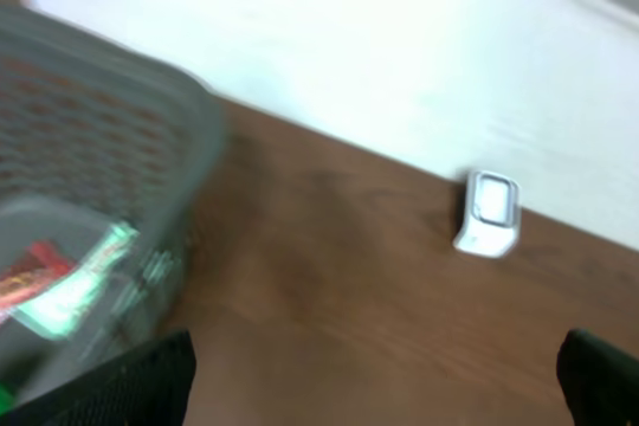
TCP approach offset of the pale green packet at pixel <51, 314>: 23 centimetres
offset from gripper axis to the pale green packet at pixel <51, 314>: 32 centimetres left; 19 centimetres down
